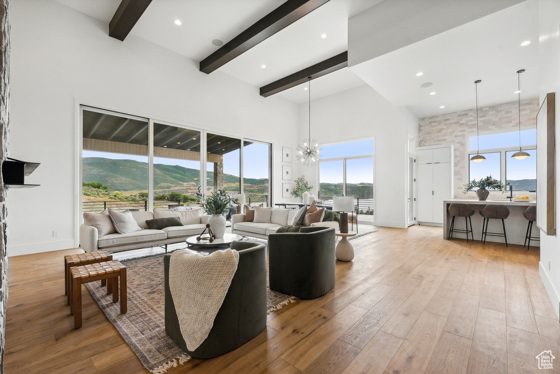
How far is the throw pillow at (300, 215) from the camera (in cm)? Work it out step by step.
Endpoints: (304, 205), (297, 225)
True size ≈ 36.9 cm
Apparent size = √((304 - 297)² + (225 - 205)²) = 21 px
Focal length ≈ 250 px
Depth = focal length · true size / apparent size = 250 · 36.9 / 21 = 439.3 cm
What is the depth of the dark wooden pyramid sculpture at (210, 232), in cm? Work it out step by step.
Endpoints: (209, 223), (197, 241)
True size ≈ 29.1 cm
Apparent size = √((209 - 197)² + (241 - 223)²) = 22 px
Depth = focal length · true size / apparent size = 250 · 29.1 / 22 = 330.7 cm
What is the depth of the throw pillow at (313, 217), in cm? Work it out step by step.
Endpoints: (302, 221), (324, 214)
True size ≈ 37.4 cm
Apparent size = √((324 - 302)² + (221 - 214)²) = 23 px
Depth = focal length · true size / apparent size = 250 · 37.4 / 23 = 406.5 cm
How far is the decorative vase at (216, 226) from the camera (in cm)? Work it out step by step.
Endpoints: (216, 214), (216, 238)
True size ≈ 34.6 cm
Apparent size = 238 - 214 = 24 px
Depth = focal length · true size / apparent size = 250 · 34.6 / 24 = 360.4 cm
